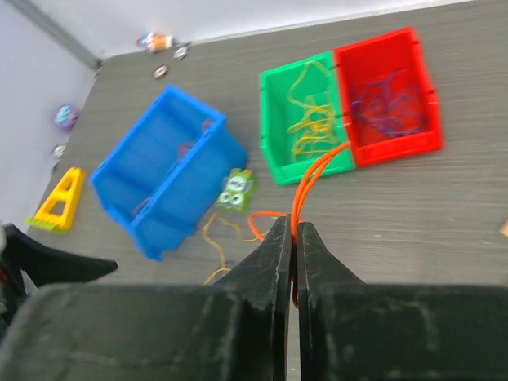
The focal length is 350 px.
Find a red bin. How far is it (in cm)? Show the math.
Position in the image: (398, 148)
Edges: (372, 38), (402, 157)
Size in pixels = √((402 − 372)² + (157 − 38)²) = 123 px
Actual size ≈ 18.2 cm
Depth = focal length × actual size ÷ size in pixels = 350 × 18.2 ÷ 123 = 51.8 cm
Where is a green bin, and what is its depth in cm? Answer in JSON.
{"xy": [266, 124], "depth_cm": 51.9}
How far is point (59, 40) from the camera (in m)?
0.847
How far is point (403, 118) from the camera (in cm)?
52.8
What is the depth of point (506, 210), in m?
0.436
